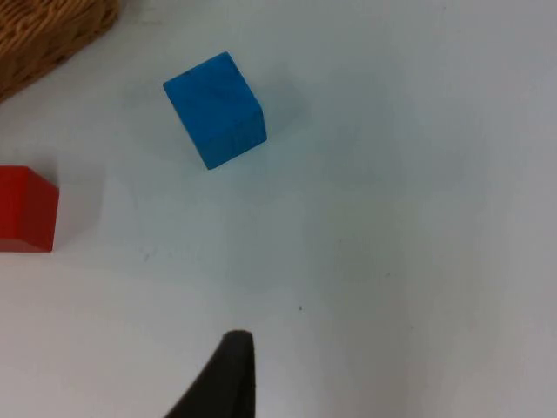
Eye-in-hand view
What is the direct line distance between the basket at column 47, row 35 and the blue cube at column 214, row 108, in cm?
12.8
From where this photo was taken, how far away is the surface at column 169, row 155, in cm?
39.3
How far off is the surface at column 181, row 292 from the surface at column 465, row 398, in cm?
19.7
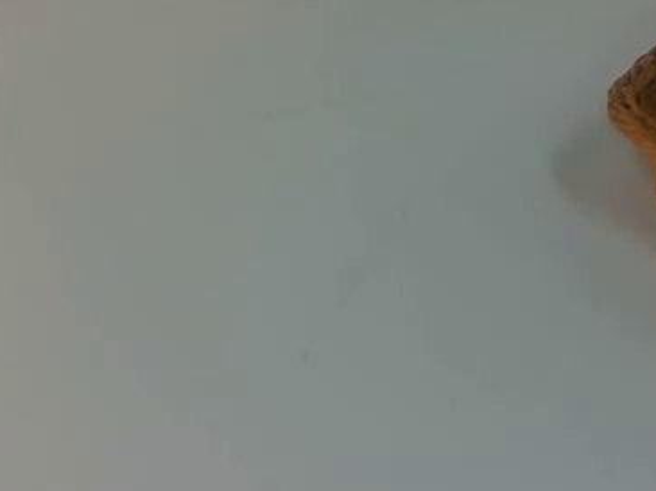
What is the direct line distance between the surface at column 232, row 0 and the surface at column 509, row 300, in cm?
31.0
From where this photo was taken, how far away is the surface at column 94, row 142, in cm?
63.4
How far off is the surface at column 155, row 465 from the surface at column 94, row 142, in cm?
22.8
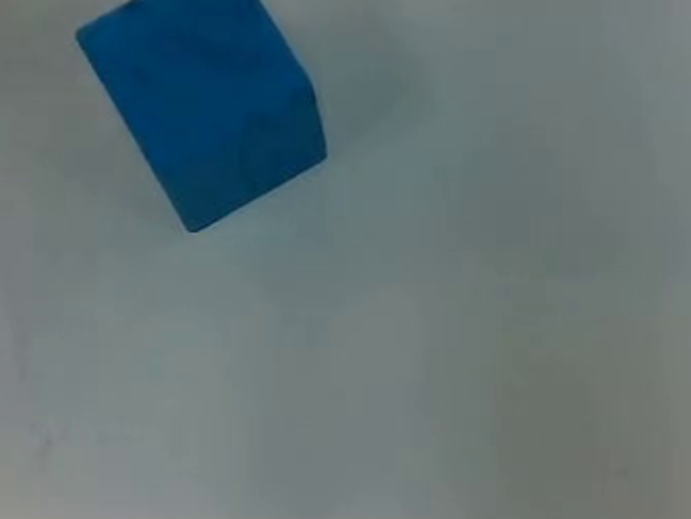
What is the direct line distance between the surface at column 191, row 165 and the surface at column 538, row 343, in cm?
11.3
From where this photo was taken, how far away is the blue cube at column 208, row 119, in cm?
35.0
How far off is the surface at column 550, row 393 from the surface at column 360, row 48, in cm?
12.7
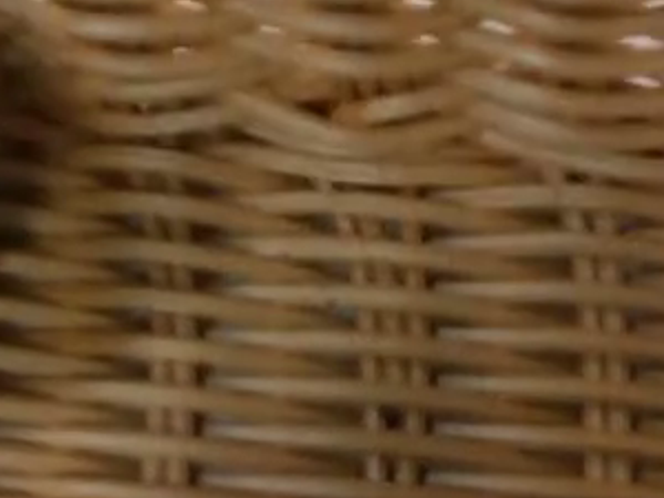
What is the direct line distance between the surface at column 200, row 370 and the surface at column 16, row 313, in cm?
2.5
From where this photo was taken, how far away is the surface at column 253, row 315, in cm?
17.5
How far off is the surface at column 149, row 322 from the surface at column 253, row 315, in cm?
1.4
